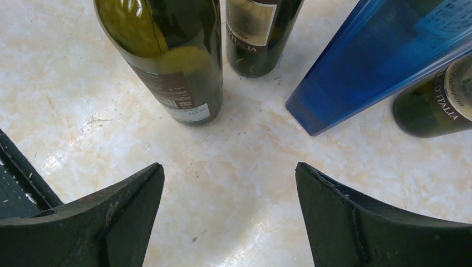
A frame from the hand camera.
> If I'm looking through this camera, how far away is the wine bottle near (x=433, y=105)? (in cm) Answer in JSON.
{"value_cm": 26.3}
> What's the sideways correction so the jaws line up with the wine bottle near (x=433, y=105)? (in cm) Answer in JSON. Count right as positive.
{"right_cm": 22.2}
